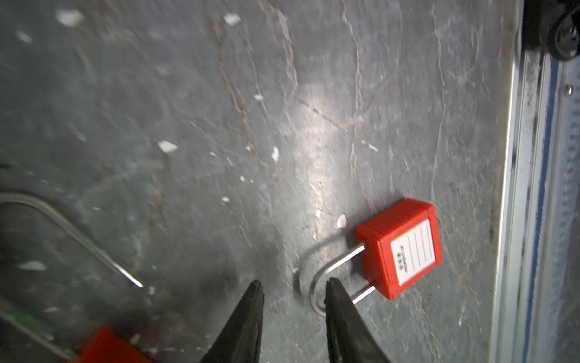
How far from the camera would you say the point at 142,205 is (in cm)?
9.2

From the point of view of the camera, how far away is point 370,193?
0.132 metres

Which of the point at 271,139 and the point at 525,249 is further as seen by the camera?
the point at 525,249

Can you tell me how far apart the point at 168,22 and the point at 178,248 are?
3.53 inches

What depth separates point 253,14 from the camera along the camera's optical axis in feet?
0.312

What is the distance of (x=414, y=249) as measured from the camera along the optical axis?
0.123m

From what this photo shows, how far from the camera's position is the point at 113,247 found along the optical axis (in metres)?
0.090

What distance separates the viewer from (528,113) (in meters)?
0.180

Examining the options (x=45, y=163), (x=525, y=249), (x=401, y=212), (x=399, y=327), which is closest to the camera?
(x=45, y=163)

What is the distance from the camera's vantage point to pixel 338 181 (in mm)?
123

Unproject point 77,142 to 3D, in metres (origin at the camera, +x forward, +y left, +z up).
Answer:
(0.082, 0.080, 0.014)

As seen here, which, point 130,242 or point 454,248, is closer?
point 130,242

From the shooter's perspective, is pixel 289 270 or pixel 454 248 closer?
pixel 289 270

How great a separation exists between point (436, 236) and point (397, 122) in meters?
0.069

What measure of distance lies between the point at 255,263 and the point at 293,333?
4.9cm

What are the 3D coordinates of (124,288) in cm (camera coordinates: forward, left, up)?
(9.4, 7.0, -4.2)

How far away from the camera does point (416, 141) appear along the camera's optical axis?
0.139 metres

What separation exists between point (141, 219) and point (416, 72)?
169 mm

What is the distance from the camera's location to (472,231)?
6.85 inches

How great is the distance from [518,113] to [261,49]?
0.225m

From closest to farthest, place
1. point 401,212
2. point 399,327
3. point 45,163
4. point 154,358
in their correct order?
1. point 45,163
2. point 154,358
3. point 401,212
4. point 399,327

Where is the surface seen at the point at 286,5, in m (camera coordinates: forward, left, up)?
(0.099, 0.002, 0.079)

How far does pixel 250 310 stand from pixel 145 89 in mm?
89
